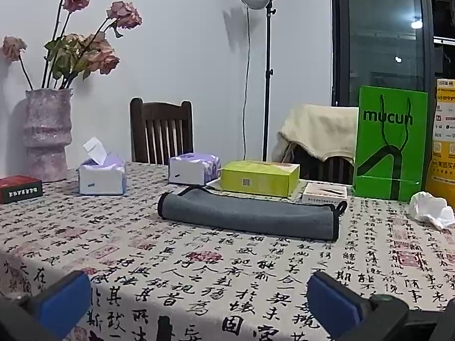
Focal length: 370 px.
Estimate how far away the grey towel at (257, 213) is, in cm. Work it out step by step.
True span ≈ 28.6 cm
Edge pixels: (158, 204), (338, 221)
Span in pixels = √((338 - 158)² + (221 - 204)²) = 181 px
Depth = focal length × true span / span in pixels = 370 × 28.6 / 181 = 58.5 cm
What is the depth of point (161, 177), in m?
0.986
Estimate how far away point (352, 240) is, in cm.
52.2
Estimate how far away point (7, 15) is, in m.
0.792
